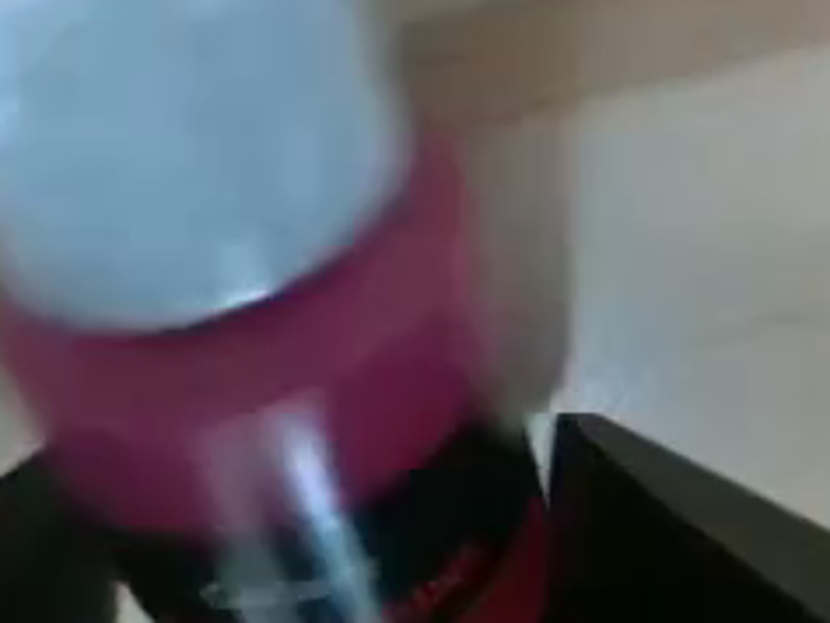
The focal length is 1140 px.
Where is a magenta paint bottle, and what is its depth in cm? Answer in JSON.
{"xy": [113, 15], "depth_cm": 6.3}
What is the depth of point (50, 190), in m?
0.069
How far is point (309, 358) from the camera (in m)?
0.070
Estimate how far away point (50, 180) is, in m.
0.069
